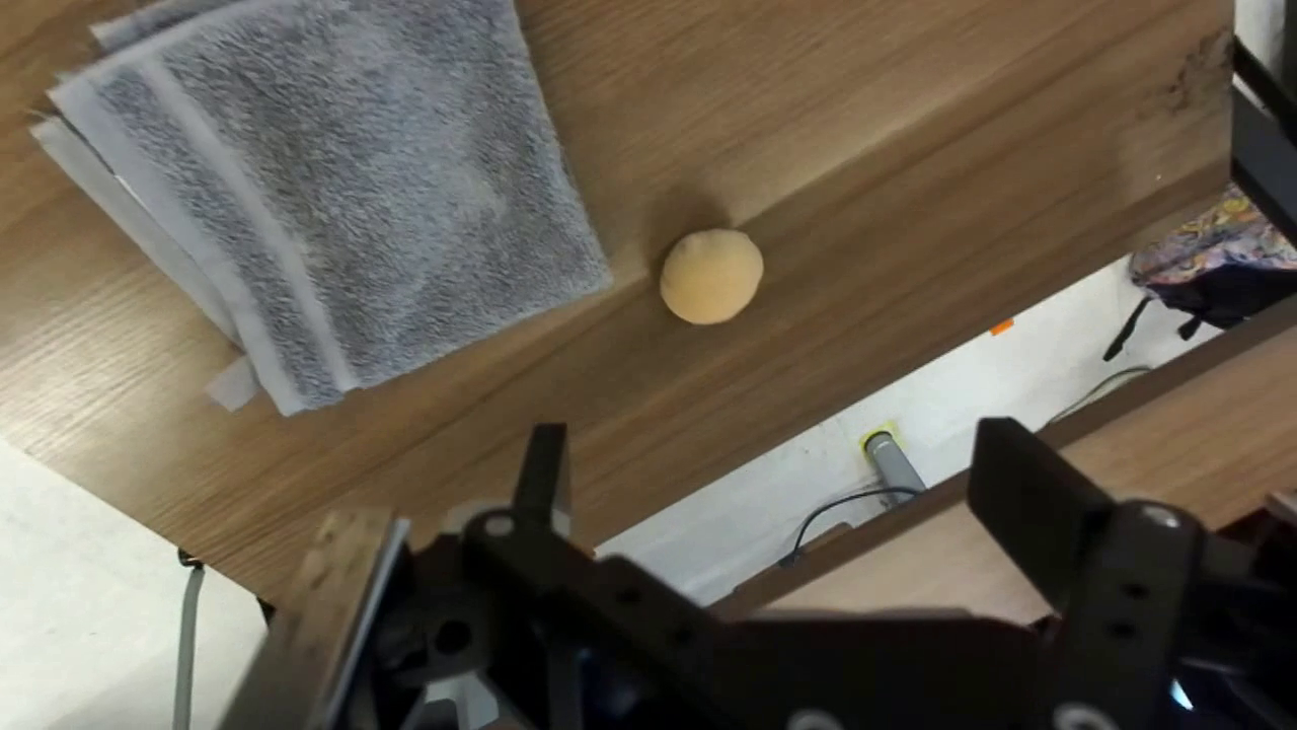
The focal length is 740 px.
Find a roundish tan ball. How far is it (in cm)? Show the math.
Pixel: (711, 276)
Edges: (660, 277), (762, 277)
Apparent span = 762 - 660 = 102 px
Actual span ~ 5.0 cm
Depth = focal length * actual span / apparent span = 740 * 5.0 / 102 = 36.3 cm
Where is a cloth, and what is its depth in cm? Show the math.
Pixel: (386, 193)
Edges: (169, 236), (538, 85)
Apparent span = sqrt((538 - 169)**2 + (236 - 85)**2) = 399 px
Actual span ~ 16.0 cm
Depth = focal length * actual span / apparent span = 740 * 16.0 / 399 = 29.7 cm
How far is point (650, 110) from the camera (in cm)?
32.9
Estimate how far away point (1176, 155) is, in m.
0.410
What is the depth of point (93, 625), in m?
1.294
